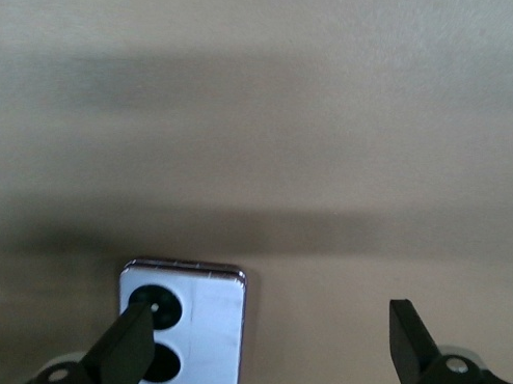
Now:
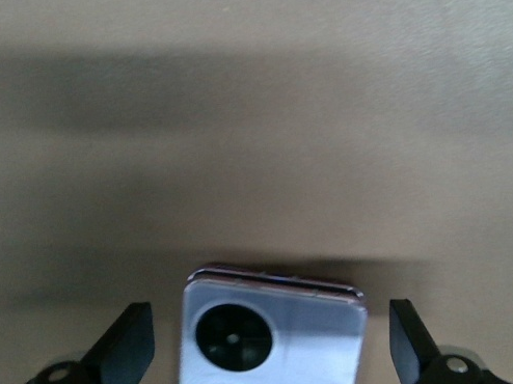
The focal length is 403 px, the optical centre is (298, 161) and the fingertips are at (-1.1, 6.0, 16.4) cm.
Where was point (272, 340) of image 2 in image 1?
[182, 308]
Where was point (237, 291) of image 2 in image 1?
[155, 275]
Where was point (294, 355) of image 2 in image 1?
[198, 318]
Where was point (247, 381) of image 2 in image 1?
[168, 337]
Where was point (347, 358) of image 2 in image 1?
[234, 318]
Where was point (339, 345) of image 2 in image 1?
[228, 309]
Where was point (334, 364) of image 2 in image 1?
[226, 323]
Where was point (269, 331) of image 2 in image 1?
[179, 302]
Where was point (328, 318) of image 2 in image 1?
[220, 291]
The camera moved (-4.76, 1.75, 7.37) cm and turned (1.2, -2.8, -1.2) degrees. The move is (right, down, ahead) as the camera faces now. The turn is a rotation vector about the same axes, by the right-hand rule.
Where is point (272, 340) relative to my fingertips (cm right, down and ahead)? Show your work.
Match in image 1: (182, 308)
Lens distortion: small
With the camera's turn undone = (182, 308) rotated by (-1.2, 2.8, 1.2) degrees = (199, 313)
Disparity in x = 199 − 272 = -73 px
Pixels from centre = 199 − 298 = -99 px
Depth = (focal length × move right − pixels from centre × move ahead) ÷ disparity = (403 × (-4.76) − (-99) × 7.37) ÷ (-73) = (-1918.28 − (-729.63)) ÷ (-73) = -1188.65 ÷ (-73) = 16.3 cm
Right of the camera = (x − centre x) × depth ÷ focal length = (272 − 298) × 16.3 ÷ 403 = -1.1 cm
Down from the camera = (y − centre y) × depth ÷ focal length = (340 − 161) × 16.3 ÷ 403 = 7.2 cm
Offset = (right, down, depth) − fingertips = (-1.1, 7.2, 16.3) − (-1.1, 6.0, 16.4) = (0.0, 1.2, -0.1) cm
Between the fingers? maybe
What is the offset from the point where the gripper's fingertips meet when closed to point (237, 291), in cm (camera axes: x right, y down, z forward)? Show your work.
Match in image 1: (155, 275)
Lens distortion: small
With the camera's turn undone = (155, 275) rotated by (-1.2, 2.8, 1.2) degrees = (174, 279)
Disparity in x = 174 − 237 = -63 px
Pixels from centre = 174 − 298 = -124 px
Depth = (focal length × move right − pixels from centre × move ahead) ÷ disparity = (403 × (-4.76) − (-124) × 7.37) ÷ (-63) = (-1918.28 − (-913.88)) ÷ (-63) = -1004.4 ÷ (-63) = 15.9 cm
Right of the camera = (x − centre x) × depth ÷ focal length = (237 − 298) × 15.9 ÷ 403 = -2.4 cm
Down from the camera = (y − centre y) × depth ÷ focal length = (291 − 161) × 15.9 ÷ 403 = 5.1 cm
Offset = (right, down, depth) − fingertips = (-2.4, 5.1, 15.9) − (-1.1, 6.0, 16.4) = (-1.3, -0.9, -0.5) cm
Between the fingers? yes
